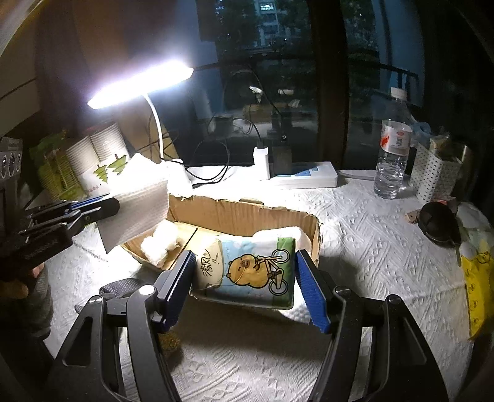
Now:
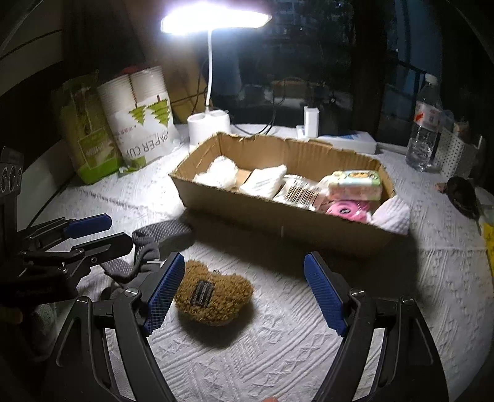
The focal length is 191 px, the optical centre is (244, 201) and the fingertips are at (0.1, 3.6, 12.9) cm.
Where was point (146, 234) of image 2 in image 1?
[109, 290]
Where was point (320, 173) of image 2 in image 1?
[256, 230]
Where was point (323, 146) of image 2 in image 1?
[253, 204]
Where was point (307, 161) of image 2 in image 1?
[242, 219]
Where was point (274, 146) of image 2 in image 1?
[210, 206]
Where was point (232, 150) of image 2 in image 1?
[178, 208]
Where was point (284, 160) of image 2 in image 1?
[221, 218]
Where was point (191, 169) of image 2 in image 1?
[138, 240]
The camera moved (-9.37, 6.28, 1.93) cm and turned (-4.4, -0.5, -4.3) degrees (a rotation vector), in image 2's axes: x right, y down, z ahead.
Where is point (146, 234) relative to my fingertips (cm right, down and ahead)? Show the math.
In image 1: (109, 290)
Lens distortion: too large to triangulate
Depth ≈ 19.9 cm
Right of the camera ≈ -11.4 cm
Down from the camera ≈ 3.8 cm
Offset = (right, down, depth) - fingertips = (-11.4, 3.8, 19.9) - (0.1, 3.6, 12.9) = (-11.5, 0.2, 7.0) cm
Would the fingertips close on that exact spot? no
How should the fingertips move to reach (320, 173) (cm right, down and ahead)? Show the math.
In image 1: (256, 230)
Lens distortion: too large to triangulate
Depth ≈ 26.3 cm
Right of the camera ≈ 11.3 cm
Down from the camera ≈ -4.2 cm
Offset = (right, down, depth) - fingertips = (11.3, -4.2, 26.3) - (0.1, 3.6, 12.9) = (11.2, -7.8, 13.4) cm
Would the fingertips close on that exact spot? no
